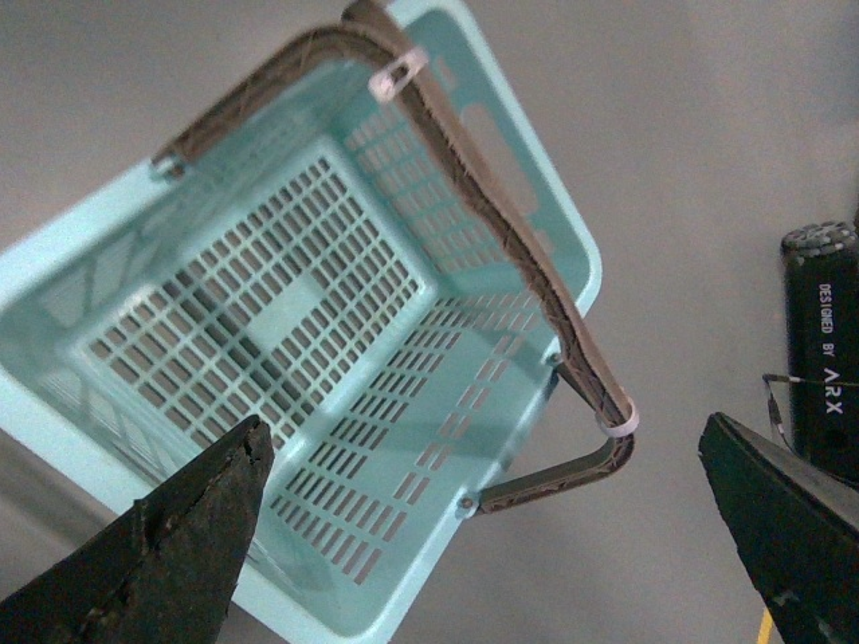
Operator: Give me the fingertip distance to the basket seen at (x=568, y=255). Answer in inches. Answer in a sentence.
Robot: The Euclidean distance from the gripper fingertips to the basket seen at (x=568, y=255) is 16.2in.
